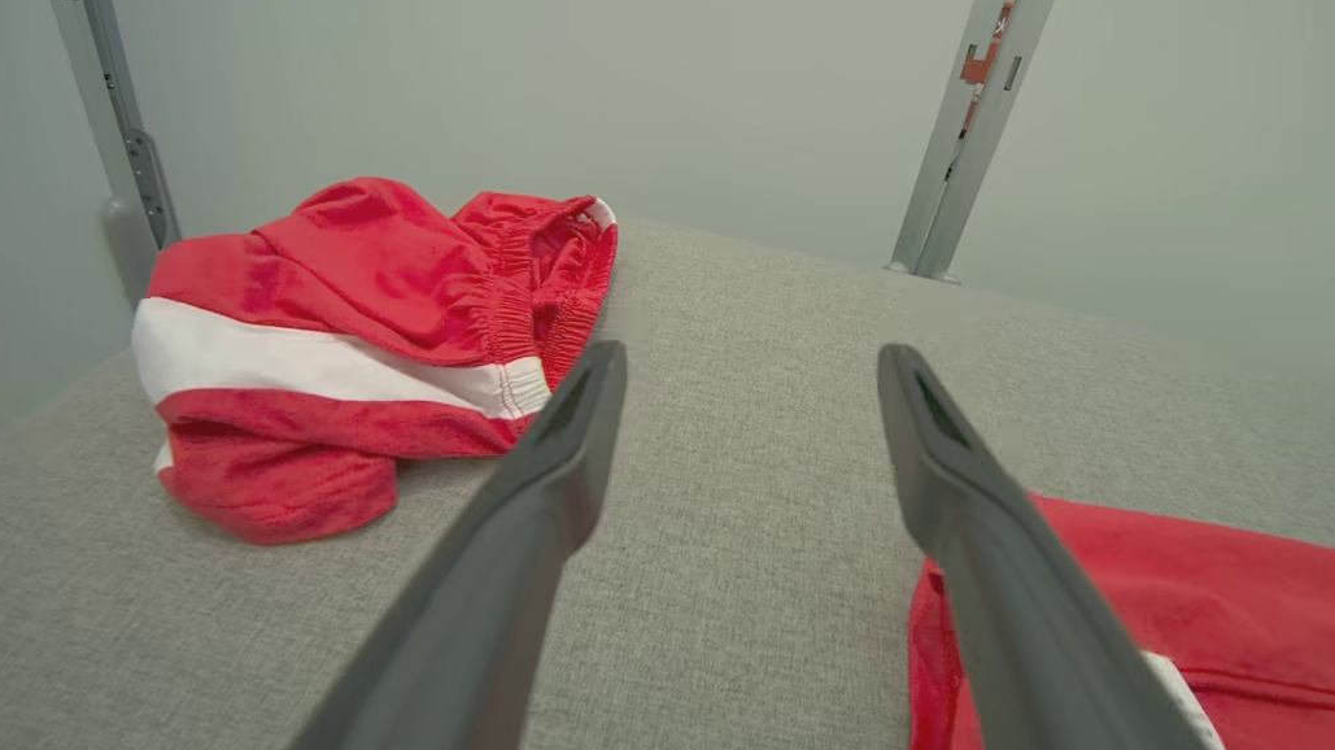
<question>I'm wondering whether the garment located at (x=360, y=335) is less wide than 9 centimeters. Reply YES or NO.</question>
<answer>NO</answer>
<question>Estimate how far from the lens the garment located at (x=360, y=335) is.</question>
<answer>0.230 meters</answer>
